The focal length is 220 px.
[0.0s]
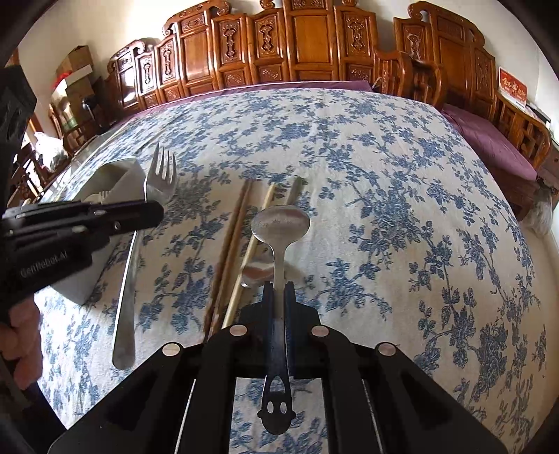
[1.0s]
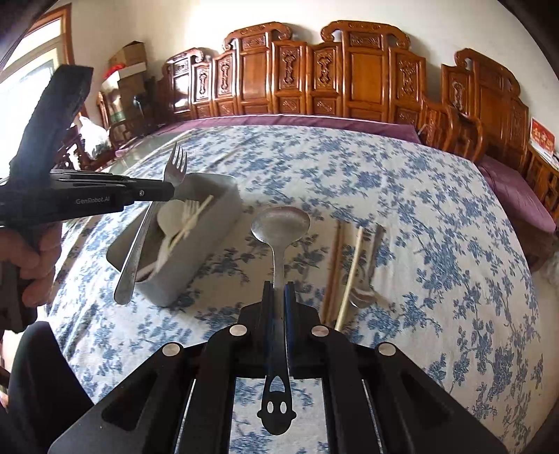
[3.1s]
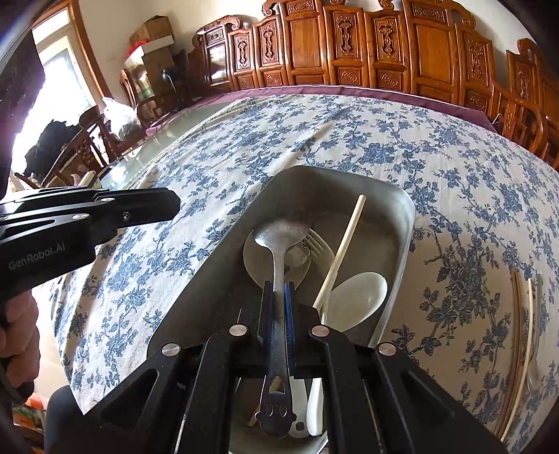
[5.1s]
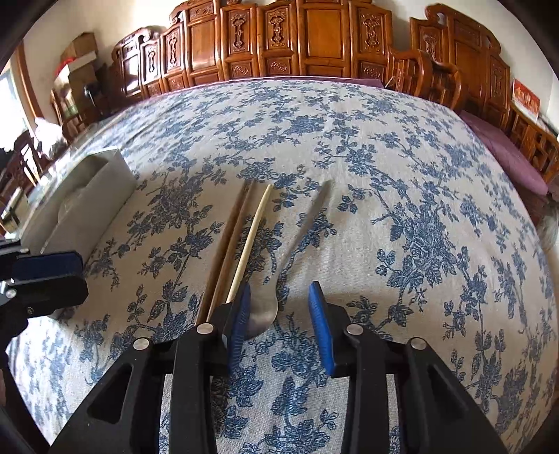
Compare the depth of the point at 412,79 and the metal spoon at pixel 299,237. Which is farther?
The point at 412,79 is deeper.
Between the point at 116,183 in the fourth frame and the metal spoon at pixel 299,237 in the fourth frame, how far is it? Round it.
Looks like 21 cm.
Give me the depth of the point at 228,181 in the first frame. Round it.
Maybe 25 cm.
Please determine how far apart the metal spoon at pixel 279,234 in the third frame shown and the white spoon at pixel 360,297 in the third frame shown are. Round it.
Straight line: 7 cm.
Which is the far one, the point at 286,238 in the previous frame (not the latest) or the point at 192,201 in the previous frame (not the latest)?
Looks like the point at 192,201 in the previous frame (not the latest).
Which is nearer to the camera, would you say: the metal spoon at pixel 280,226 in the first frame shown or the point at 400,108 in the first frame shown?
The metal spoon at pixel 280,226 in the first frame shown.
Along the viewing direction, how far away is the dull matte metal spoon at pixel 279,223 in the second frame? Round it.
Its depth is about 16 cm.
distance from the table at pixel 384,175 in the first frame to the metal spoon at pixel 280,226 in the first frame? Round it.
Approximately 16 cm.
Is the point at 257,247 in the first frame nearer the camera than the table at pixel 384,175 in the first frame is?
Yes
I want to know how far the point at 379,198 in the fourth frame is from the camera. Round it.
17 cm, roughly.
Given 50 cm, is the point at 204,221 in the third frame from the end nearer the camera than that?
Yes
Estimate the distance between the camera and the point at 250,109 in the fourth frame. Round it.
About 32 cm.
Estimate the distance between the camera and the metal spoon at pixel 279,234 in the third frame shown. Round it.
It's about 16 cm away.
